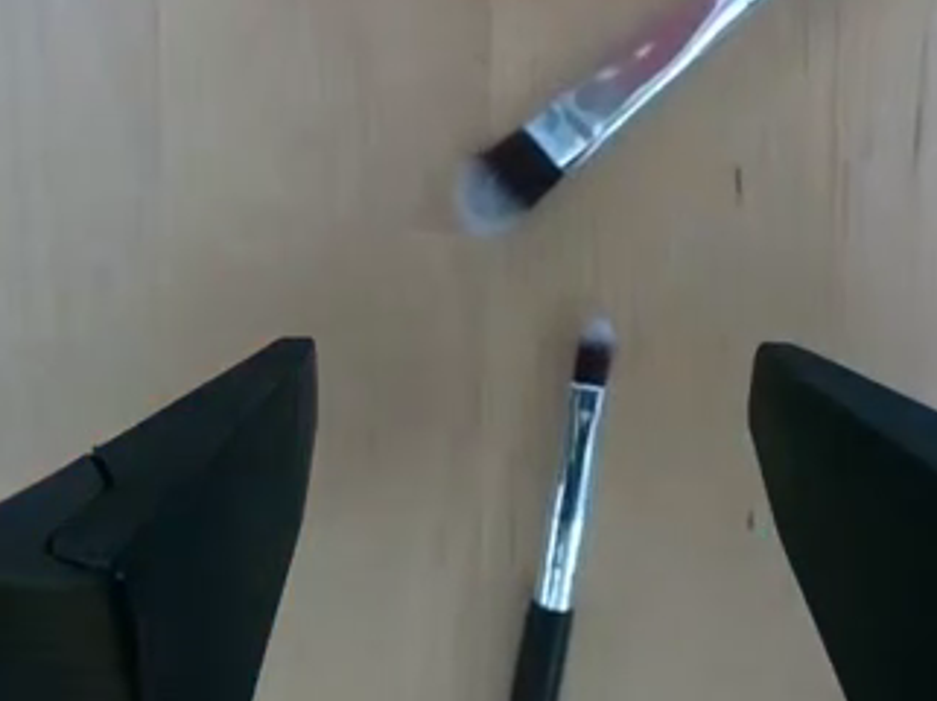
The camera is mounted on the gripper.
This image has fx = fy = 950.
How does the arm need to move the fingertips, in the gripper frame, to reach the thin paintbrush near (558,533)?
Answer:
right: 0.005 m, down: 0.027 m, forward: 0.007 m
